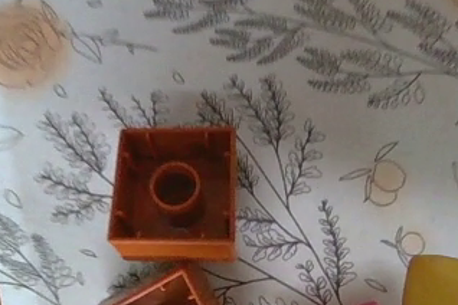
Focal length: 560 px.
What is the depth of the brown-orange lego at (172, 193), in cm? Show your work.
Real size ≈ 3.4 cm
Edge pixels: (172, 128), (172, 259)
Size in pixels = 259 − 128 = 131 px
Distance from the camera = focal length × real size / size in pixels = 560 × 3.4 / 131 = 14.5 cm
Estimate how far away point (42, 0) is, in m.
0.18
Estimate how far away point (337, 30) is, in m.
0.17
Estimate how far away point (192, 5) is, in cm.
17.6
